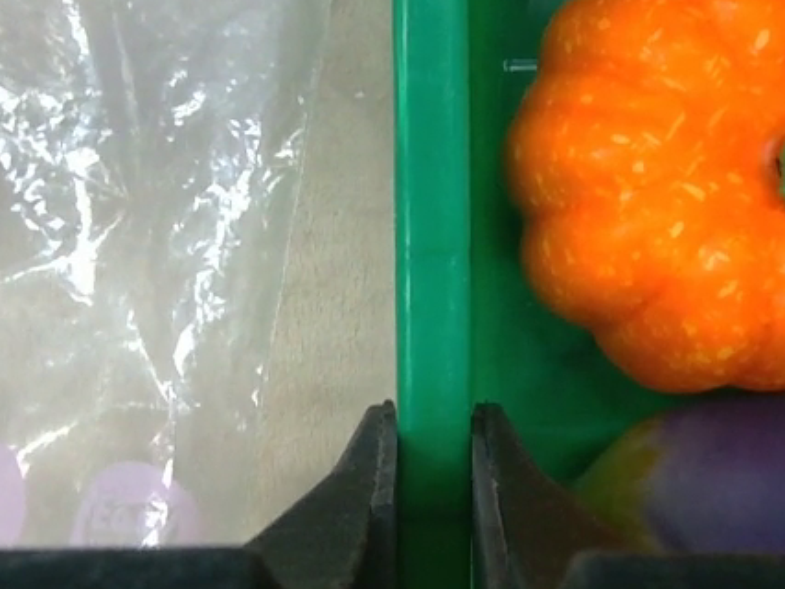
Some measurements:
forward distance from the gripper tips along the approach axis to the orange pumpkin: 2.1 cm
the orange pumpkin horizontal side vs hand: right
